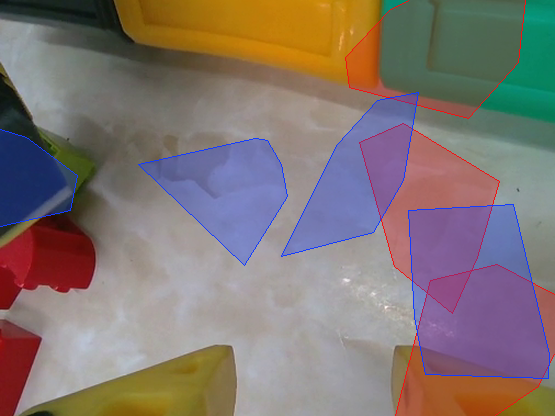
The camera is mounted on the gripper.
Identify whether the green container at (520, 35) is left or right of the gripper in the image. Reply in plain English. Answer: From the hand's current position, the green container at (520, 35) is to the right.
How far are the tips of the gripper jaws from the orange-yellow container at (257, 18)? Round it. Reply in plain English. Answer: The orange-yellow container at (257, 18) sits 11cm from the gripper's fingertips.
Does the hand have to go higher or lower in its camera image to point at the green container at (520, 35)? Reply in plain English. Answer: To be aimed dead at the green container at (520, 35), I should move in my camera view up.
